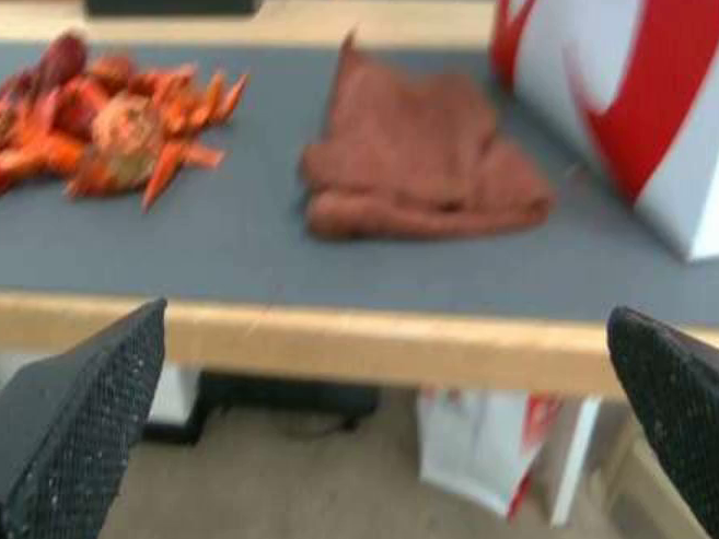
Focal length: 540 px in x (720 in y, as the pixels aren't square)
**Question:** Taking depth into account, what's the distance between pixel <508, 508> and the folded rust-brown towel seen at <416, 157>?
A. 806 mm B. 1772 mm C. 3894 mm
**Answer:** A.

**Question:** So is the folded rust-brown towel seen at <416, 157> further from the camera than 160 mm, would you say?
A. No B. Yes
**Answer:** B.

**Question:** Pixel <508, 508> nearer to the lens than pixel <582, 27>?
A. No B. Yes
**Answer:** A.

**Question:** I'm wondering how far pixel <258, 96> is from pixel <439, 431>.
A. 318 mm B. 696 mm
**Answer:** B.

